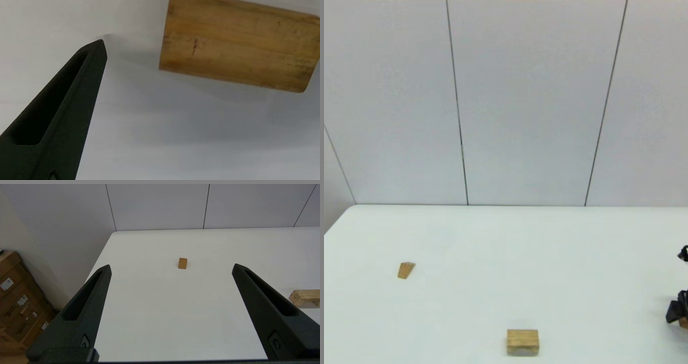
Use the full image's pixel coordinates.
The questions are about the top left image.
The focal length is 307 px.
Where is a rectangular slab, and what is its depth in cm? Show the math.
Position in the image: (244, 41)
Endpoints: (164, 27), (319, 58)
Apparent size = sqrt((319 - 164)^2 + (58 - 27)^2) = 158 px
Real size ≈ 6.5 cm
Depth = focal length * real size / apparent size = 307 * 6.5 / 158 = 12.6 cm
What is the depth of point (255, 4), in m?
0.129
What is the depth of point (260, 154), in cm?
17.8
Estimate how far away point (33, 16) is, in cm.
13.5
